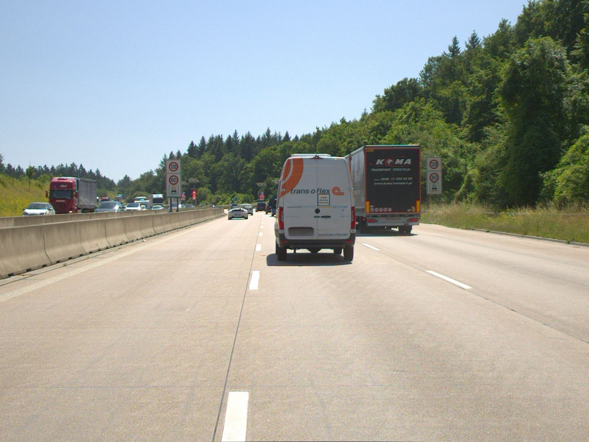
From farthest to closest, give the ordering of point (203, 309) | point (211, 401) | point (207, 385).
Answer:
point (203, 309) → point (207, 385) → point (211, 401)

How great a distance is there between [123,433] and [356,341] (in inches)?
218

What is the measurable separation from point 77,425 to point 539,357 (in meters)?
5.33

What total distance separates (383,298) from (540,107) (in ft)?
183

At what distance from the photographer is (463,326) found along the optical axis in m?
15.1

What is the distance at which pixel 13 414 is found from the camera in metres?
9.02

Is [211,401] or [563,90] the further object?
[563,90]

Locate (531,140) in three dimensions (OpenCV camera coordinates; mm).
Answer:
(13668, -4615, 72439)

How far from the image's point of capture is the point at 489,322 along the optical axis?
1558 centimetres

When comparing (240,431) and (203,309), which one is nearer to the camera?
(240,431)

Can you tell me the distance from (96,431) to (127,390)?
5.72ft

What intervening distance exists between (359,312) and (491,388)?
6.89 metres

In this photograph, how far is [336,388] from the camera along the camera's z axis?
10149mm

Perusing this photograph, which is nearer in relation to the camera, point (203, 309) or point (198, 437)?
point (198, 437)

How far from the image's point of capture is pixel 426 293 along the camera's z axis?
66.2ft

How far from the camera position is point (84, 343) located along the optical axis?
1344 centimetres

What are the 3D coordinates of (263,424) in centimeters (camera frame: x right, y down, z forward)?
(-21, 137, 856)

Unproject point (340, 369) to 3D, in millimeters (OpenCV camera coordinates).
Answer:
(413, 1332, 11391)

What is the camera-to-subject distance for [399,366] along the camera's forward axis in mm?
11522

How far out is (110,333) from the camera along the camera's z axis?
1448 cm

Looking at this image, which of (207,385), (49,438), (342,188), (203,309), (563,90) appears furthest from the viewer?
(563,90)

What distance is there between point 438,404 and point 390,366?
7.10 feet

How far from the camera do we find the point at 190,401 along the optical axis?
954 centimetres
